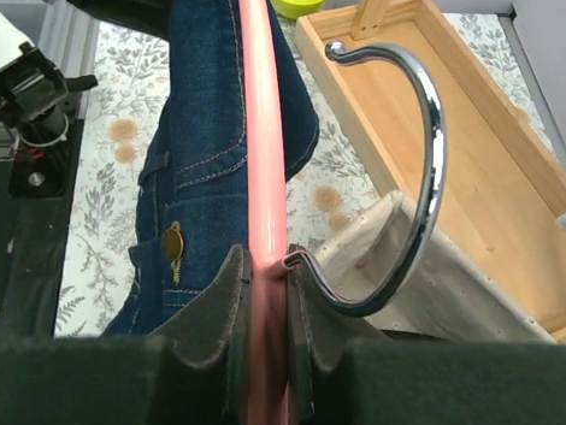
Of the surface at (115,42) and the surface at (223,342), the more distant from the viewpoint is the surface at (115,42).
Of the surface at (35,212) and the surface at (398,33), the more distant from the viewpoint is the surface at (398,33).
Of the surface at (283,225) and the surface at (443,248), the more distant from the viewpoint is the surface at (443,248).
